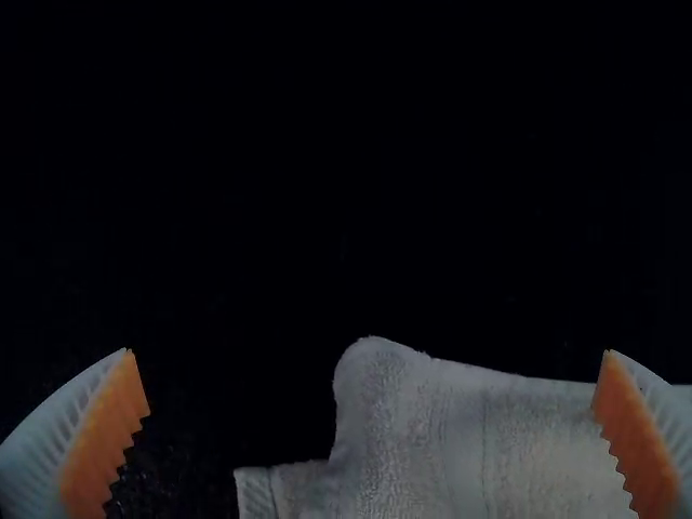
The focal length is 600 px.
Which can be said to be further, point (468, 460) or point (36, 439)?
point (468, 460)

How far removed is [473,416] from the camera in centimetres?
23.8

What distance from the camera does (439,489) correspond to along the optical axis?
220 mm

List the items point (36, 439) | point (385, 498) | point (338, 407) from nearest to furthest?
point (36, 439) → point (385, 498) → point (338, 407)

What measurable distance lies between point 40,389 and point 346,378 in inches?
5.60

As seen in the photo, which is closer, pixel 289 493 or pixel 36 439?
pixel 36 439

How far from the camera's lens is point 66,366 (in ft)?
0.752

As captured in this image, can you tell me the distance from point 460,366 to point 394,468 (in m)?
0.054

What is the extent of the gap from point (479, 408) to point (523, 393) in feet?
0.071

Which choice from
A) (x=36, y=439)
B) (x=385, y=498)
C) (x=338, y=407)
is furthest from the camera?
(x=338, y=407)

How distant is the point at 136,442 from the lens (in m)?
0.227

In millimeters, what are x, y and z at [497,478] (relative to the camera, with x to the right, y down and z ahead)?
(50, 86, 229)

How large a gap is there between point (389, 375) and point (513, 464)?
0.065 metres

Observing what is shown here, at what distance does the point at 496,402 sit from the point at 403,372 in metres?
0.043

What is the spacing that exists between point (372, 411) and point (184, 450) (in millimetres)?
82

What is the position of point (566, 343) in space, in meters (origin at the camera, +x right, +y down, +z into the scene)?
(0.086, 0.033, 0.259)

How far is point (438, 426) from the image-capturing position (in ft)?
0.757

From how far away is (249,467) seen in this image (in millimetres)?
221

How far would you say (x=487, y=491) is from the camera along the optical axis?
0.226m

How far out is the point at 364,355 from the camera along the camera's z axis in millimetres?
239

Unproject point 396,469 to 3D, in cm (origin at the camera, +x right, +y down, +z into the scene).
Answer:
(0.7, 7.6, 21.7)

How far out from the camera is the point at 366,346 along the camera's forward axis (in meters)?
0.240

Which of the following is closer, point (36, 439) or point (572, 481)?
point (36, 439)
